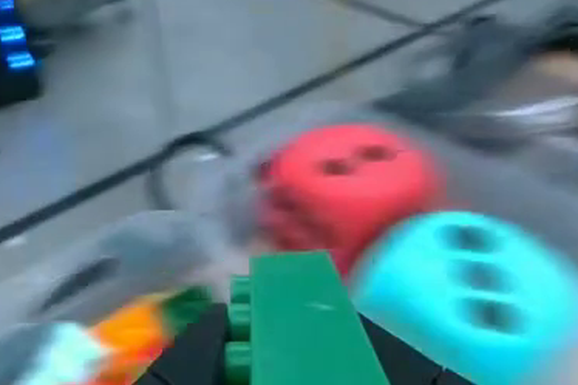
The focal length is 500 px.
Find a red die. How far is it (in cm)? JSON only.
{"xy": [350, 178], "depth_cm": 26.8}
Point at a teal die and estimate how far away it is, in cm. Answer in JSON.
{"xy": [465, 286], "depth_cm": 21.4}
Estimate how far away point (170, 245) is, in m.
0.280
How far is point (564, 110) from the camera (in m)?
0.349
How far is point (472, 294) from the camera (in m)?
0.212
